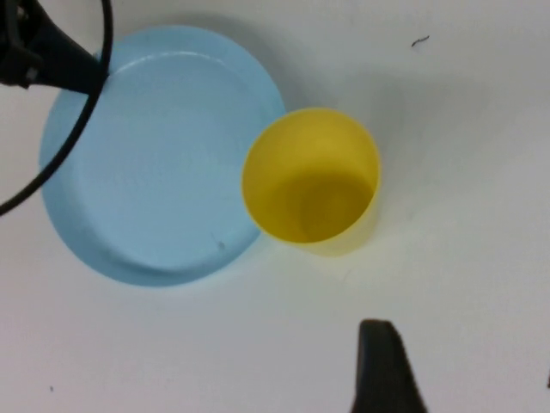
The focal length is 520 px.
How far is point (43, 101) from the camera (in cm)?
46.3
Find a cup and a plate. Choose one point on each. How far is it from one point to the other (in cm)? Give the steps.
Cup: pixel (311, 180), depth: about 35.6 cm
Plate: pixel (155, 164), depth: about 40.7 cm
Gap in the image plane: about 11.9 cm
Depth gap = 40.7 - 35.6 = 5.1 cm
Straight-line distance = sqrt(gap in the image plane^2 + depth gap^2) = sqrt(11.9^2 + 5.1^2) = 12.9 cm
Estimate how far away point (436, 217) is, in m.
0.337
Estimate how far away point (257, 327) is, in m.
0.354
